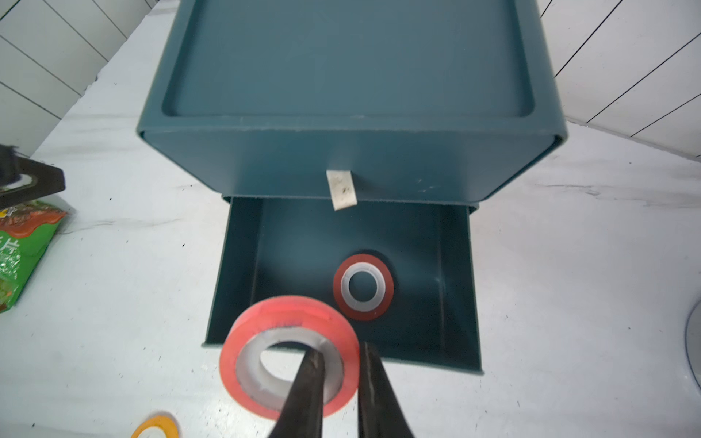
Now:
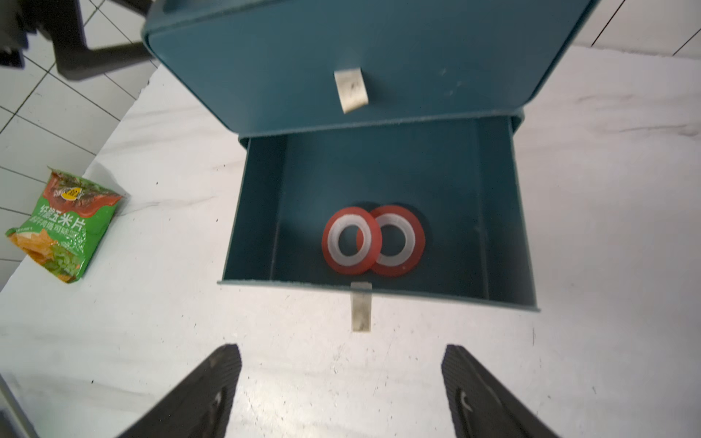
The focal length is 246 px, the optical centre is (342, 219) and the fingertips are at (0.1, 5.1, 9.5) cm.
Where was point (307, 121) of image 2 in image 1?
[293, 192]
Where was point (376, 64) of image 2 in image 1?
[365, 169]
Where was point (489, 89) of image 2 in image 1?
[454, 188]
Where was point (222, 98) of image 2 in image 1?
[213, 171]
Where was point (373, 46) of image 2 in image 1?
[363, 157]
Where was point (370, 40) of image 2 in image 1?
[362, 157]
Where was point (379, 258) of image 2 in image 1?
[353, 303]
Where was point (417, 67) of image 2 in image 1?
[398, 174]
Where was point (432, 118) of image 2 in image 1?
[406, 201]
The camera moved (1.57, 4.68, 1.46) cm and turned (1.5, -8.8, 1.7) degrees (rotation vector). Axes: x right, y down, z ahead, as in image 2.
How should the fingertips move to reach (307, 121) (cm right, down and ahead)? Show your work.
Same point in image 1: (293, 192)
Lens distortion: small
Corrected for the turn = (293, 192) rotated by (-1.5, 8.8, -1.7) degrees = (331, 200)
Disparity in y = 200 - 121 = 79 px
Pixels from centre = 200 - 219 = -19 px
Depth = (focal length · move down - pixels from centre · move ahead) / disparity = (246 · 4.68 - (-19) · 1.46) / 79 = (1151.28 - (-27.74)) / 79 = 1179.02 / 79 = 14.9 cm
Right of the camera ≈ -2.1 cm
Down from the camera ≈ -5.5 cm
From the fingertips = (right, down, depth) - fingertips = (-2.1, -5.5, 14.9) - (0.1, 5.1, 9.5) = (-2.2, -10.6, 5.4) cm
Between the fingers? no
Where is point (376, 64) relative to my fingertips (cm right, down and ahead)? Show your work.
Same point in image 1: (365, 169)
Lens distortion: small
Corrected for the turn = (365, 169) rotated by (-1.5, 8.8, -1.7) degrees = (402, 173)
Disparity in y = 173 - 64 = 109 px
Pixels from centre = 173 - 219 = -46 px
Depth = (focal length · move down - pixels from centre · move ahead) / disparity = (246 · 4.68 - (-46) · 1.46) / 109 = (1151.28 - (-67.16)) / 109 = 1218.44 / 109 = 11.2 cm
Right of the camera ≈ 1.6 cm
Down from the camera ≈ -6.6 cm
From the fingertips = (right, down, depth) - fingertips = (1.6, -6.6, 11.2) - (0.1, 5.1, 9.5) = (1.5, -11.7, 1.7) cm
Between the fingers? no
